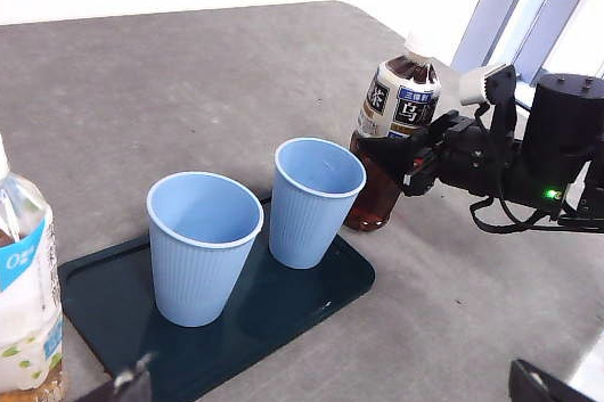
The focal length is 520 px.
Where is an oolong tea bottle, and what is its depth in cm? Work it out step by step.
Position in the image: (398, 129)
Opposite edges: (348, 225), (424, 45)
Span in the image = √((424 − 348)² + (225 − 45)²) = 195 px
Actual span ≈ 20.5 cm
Depth = focal length × actual span / span in the image = 520 × 20.5 / 195 = 54.7 cm
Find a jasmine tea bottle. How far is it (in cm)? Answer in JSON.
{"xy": [3, 287], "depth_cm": 24.6}
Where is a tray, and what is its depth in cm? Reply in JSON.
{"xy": [301, 310], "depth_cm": 48.2}
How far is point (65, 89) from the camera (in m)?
0.621
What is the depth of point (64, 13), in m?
0.730
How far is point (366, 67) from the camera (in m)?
0.920
